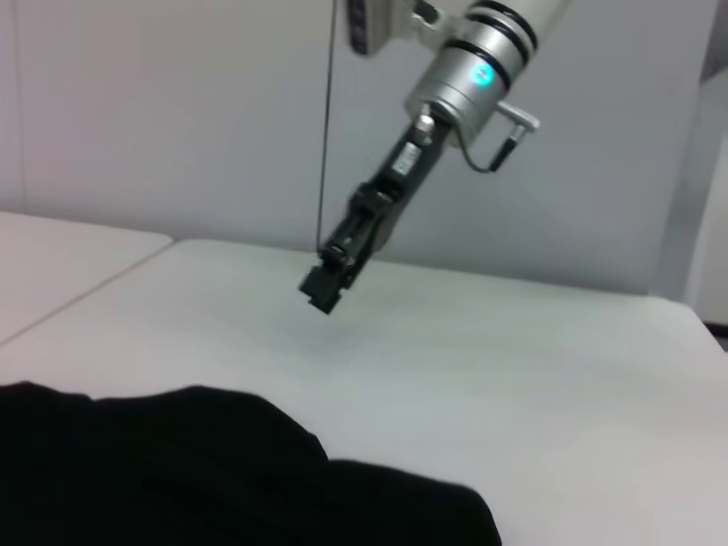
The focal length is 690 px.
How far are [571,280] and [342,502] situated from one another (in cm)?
48.9

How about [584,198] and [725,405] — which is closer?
[725,405]

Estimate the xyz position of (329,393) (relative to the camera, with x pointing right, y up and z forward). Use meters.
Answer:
(-0.019, -0.083, 0.494)

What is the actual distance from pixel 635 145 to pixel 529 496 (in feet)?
1.521

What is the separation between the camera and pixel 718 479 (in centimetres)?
42.8

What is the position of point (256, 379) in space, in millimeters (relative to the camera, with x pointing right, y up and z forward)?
(-73, -75, 506)

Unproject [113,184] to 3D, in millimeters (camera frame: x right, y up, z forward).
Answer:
(-299, 113, 857)

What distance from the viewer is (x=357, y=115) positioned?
77.8cm

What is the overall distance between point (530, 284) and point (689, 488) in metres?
0.359

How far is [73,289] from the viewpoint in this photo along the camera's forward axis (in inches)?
25.49

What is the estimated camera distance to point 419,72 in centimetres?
75.2

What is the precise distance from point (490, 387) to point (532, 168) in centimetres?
32.0

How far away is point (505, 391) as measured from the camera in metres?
0.517

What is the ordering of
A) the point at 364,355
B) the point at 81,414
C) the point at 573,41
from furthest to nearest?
the point at 573,41 > the point at 364,355 > the point at 81,414

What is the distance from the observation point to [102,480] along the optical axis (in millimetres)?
378

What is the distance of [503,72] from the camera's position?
473mm

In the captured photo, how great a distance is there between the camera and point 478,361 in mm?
563

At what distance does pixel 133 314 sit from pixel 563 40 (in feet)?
1.636

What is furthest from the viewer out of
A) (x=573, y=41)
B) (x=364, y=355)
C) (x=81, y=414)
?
(x=573, y=41)

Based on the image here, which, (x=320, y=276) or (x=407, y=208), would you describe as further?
(x=407, y=208)

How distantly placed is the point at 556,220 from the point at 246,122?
0.369 m

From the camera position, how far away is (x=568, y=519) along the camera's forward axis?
0.381 metres

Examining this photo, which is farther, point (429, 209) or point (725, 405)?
point (429, 209)
